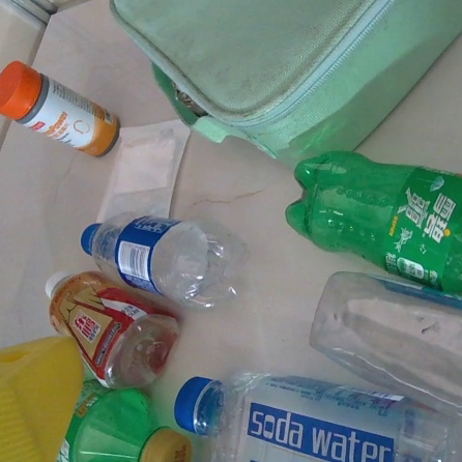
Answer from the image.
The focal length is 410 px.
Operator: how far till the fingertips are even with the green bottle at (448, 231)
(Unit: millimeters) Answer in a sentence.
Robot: For the fingertips to be even with the green bottle at (448, 231), the arm must advance 93mm.
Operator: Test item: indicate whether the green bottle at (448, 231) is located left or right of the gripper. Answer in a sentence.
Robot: Relative to the gripper, the green bottle at (448, 231) is on the right.
